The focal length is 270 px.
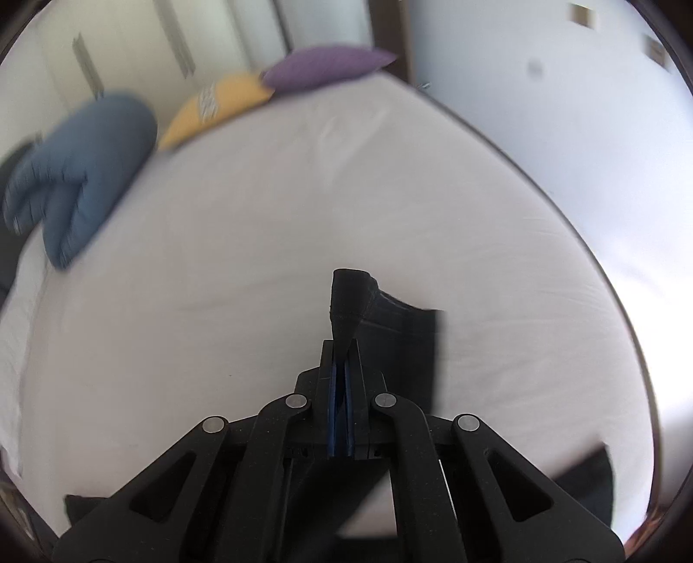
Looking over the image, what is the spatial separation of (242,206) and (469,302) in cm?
42.1

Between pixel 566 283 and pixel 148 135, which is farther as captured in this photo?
pixel 148 135

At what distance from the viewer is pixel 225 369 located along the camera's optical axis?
295mm

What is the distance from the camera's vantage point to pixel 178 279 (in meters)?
0.402

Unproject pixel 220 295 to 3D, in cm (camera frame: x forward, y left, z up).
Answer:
(35.8, 17.8, -1.7)

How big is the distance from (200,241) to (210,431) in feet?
1.495

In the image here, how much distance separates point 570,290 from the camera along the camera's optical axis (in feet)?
0.780

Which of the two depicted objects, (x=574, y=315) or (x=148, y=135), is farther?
(x=148, y=135)

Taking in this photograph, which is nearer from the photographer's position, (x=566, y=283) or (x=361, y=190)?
(x=566, y=283)

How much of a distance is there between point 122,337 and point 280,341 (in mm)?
339

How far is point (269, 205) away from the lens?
17.78 inches

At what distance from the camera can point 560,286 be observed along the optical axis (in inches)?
9.67

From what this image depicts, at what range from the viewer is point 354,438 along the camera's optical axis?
0.230 ft

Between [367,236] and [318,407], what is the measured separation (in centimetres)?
30.1

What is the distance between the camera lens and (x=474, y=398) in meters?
0.221

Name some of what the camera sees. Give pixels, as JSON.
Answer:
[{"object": "pant leg", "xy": [351, 298]}]

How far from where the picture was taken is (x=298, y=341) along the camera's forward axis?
0.975 feet

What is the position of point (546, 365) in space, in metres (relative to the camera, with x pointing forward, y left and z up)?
(0.208, -0.206, -0.084)
